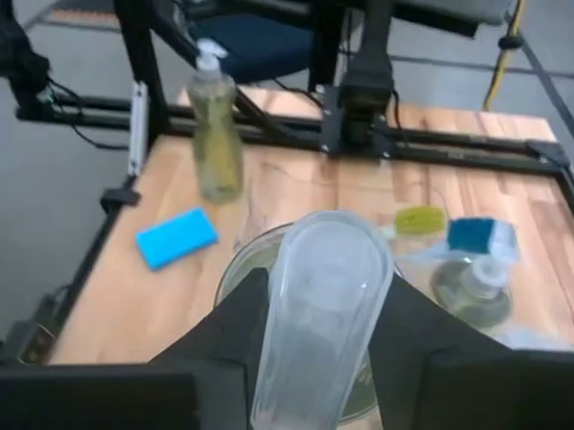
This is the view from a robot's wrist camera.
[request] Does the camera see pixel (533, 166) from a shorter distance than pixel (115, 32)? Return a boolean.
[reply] true
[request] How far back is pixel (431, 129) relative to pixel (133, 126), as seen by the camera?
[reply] about 128 millimetres
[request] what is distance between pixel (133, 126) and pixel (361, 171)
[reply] about 402 millimetres
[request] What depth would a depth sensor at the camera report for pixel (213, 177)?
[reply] about 589 millimetres
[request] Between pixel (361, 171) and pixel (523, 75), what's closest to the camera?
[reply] pixel (361, 171)
